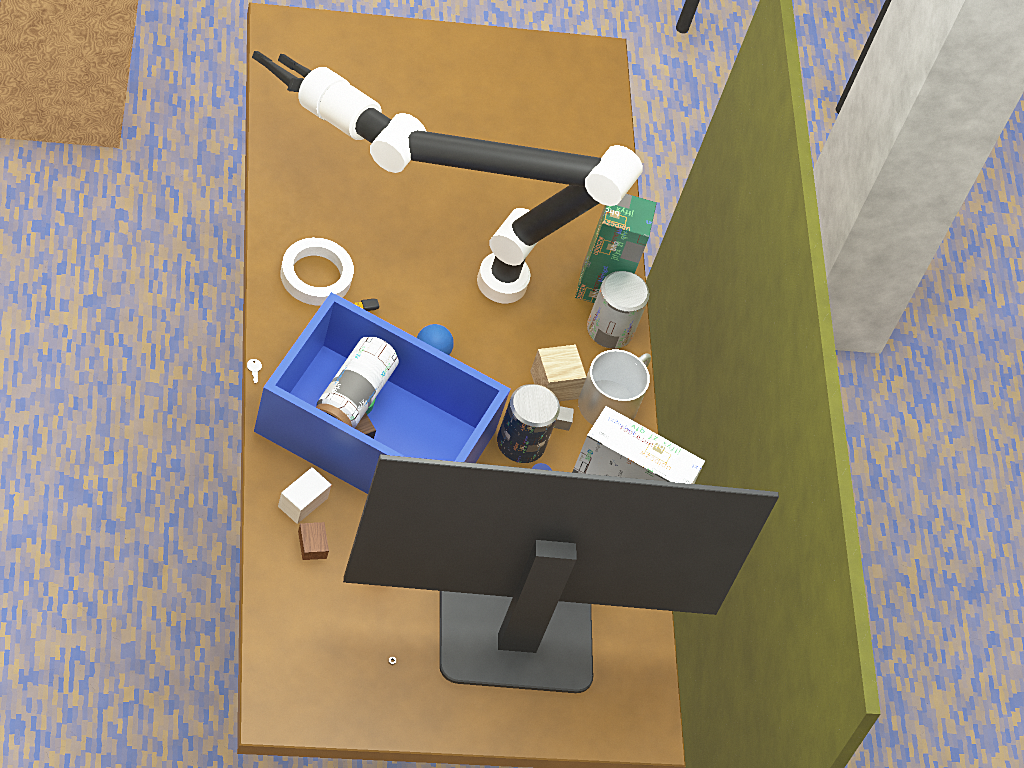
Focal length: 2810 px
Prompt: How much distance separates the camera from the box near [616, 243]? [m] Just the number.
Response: 4.21

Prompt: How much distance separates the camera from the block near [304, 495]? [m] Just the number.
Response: 4.01

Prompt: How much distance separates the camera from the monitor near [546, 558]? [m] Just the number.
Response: 3.75

